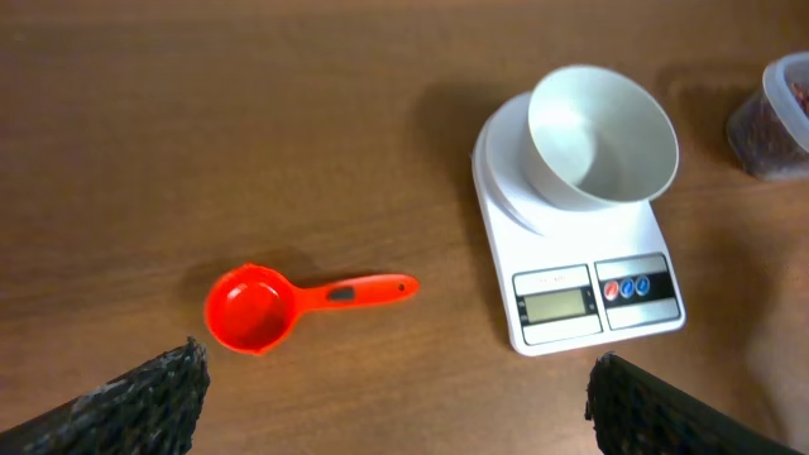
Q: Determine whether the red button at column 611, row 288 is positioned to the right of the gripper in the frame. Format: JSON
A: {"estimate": true}
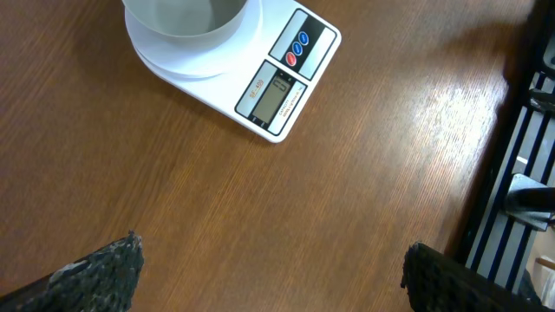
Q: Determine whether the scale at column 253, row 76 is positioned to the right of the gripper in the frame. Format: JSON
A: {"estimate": false}
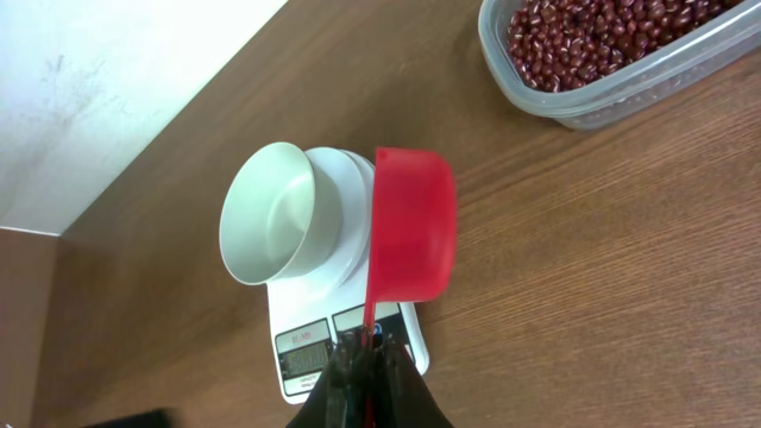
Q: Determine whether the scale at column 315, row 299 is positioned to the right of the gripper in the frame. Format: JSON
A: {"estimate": false}
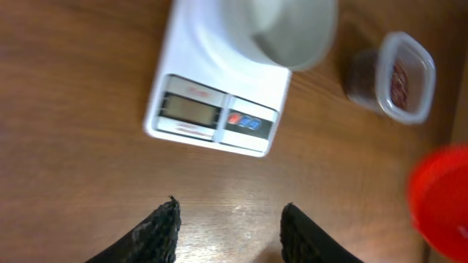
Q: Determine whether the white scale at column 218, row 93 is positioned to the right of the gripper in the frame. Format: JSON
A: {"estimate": false}
